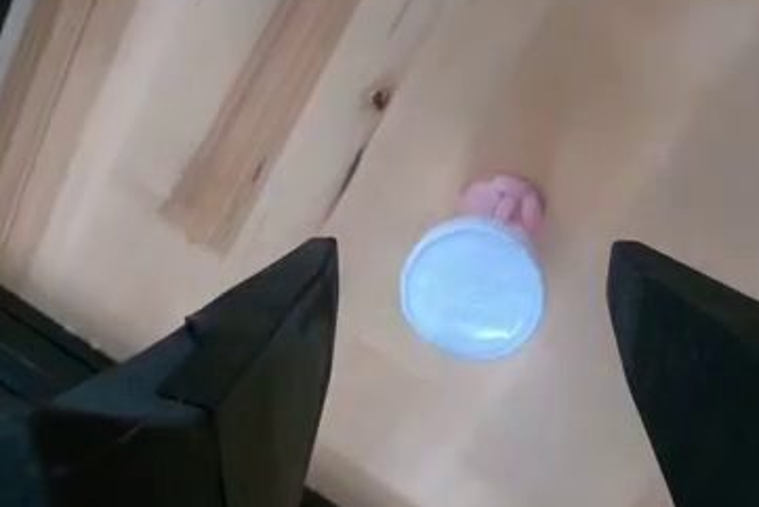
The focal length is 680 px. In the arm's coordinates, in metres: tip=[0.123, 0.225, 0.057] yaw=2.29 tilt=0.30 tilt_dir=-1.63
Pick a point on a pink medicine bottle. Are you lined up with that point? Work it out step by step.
Pink medicine bottle: at (472, 282)
Spot straight below the gripper: (496, 253)
Gap right in the image ~ -0.004 m
Gap up in the image ~ -0.006 m
Image right, in the arm's axes = (cos(yaw), sin(yaw)) = (cos(2.29), sin(2.29)) = (-0.659, 0.752)
Image up, in the arm's axes = (-sin(yaw), cos(yaw)) = (-0.752, -0.659)
Move = gap right * image right + gap up * image up = -0.004 * (-0.659, 0.752) + (-0.006) * (-0.752, -0.659) = (0.007, 0.001) m
Target = tip + move = (0.123, 0.225) + (0.007, 0.001) = (0.130, 0.226) m
Distance to move = sqrt(0.007**2 + 0.001**2) = 0.007 m
Lined up (within 0.02 m)? 0.007 < 0.02, so yes
